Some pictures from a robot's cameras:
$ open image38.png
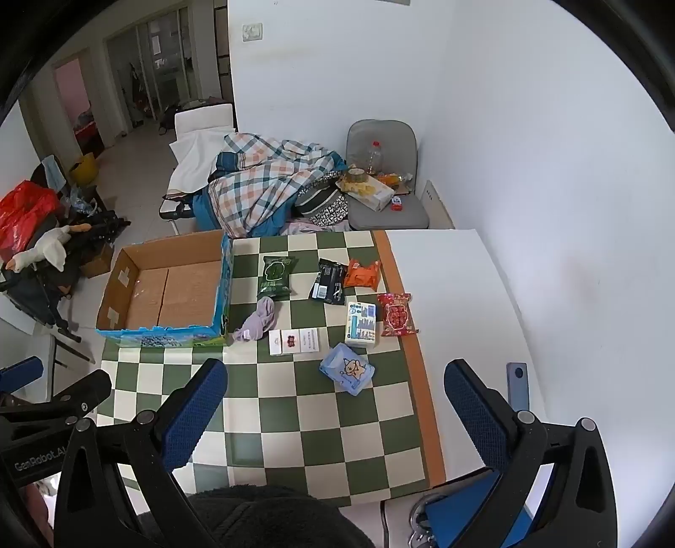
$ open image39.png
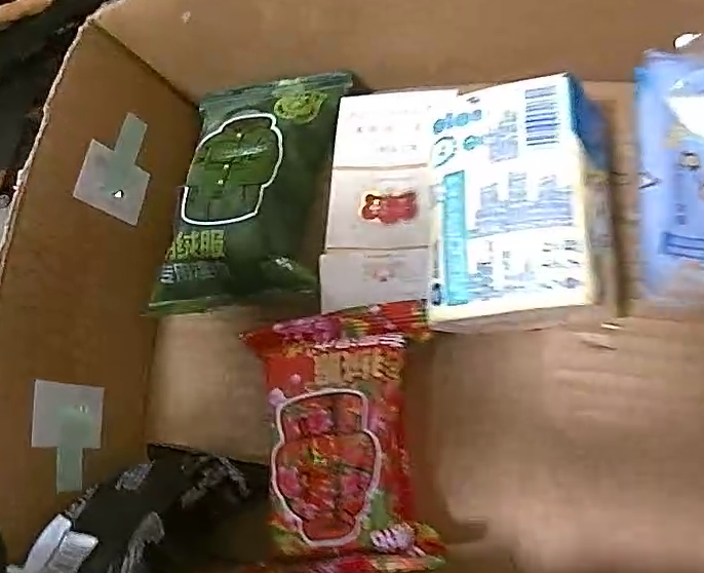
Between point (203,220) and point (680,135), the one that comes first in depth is point (680,135).
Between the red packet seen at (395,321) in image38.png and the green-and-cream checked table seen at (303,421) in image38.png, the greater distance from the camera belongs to the red packet.
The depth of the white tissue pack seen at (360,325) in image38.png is 0.558 m.
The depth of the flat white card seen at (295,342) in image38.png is 0.567 m.
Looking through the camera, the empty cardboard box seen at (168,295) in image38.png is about 0.593 m away.
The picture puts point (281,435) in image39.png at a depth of 0.252 m.
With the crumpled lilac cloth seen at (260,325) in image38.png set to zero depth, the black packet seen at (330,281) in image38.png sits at 0.091 m.
